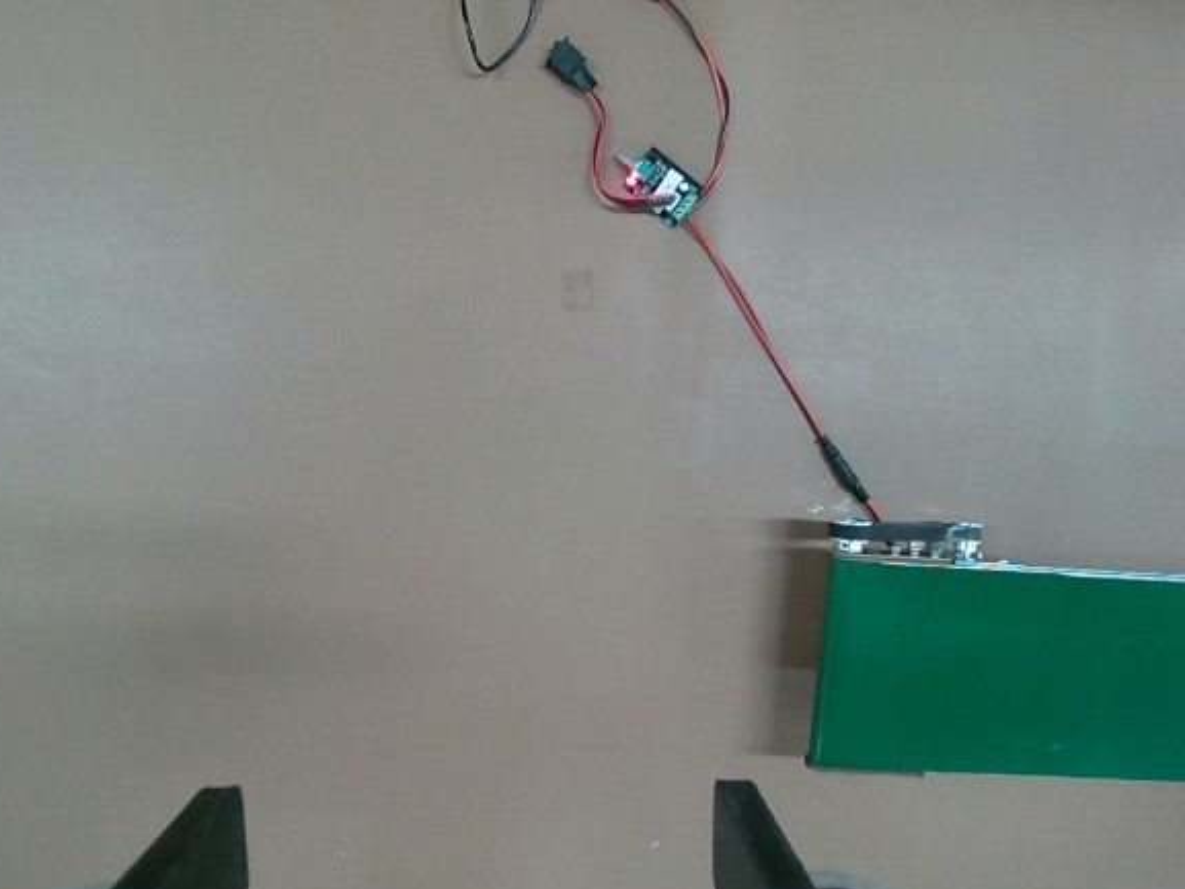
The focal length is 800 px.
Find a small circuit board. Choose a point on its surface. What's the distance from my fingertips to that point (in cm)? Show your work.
Where the fingertips would meet: pixel (484, 802), depth ~ 16.4 cm
Small circuit board: pixel (654, 175), depth ~ 56.4 cm
Forward = object depth - fingertip depth = 56.4 - 16.4 = 40.0 cm
Right of the fingertips ~ 9.5 cm
Down from the fingertips ~ -29.5 cm
Distance = sqrt(forward**2 + right**2 + down**2) = sqrt(40.0**2 + 9.5**2 + (-29.5)**2) = 50.6 cm
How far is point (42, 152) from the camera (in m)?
0.557
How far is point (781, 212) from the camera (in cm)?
57.8
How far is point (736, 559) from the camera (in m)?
0.609
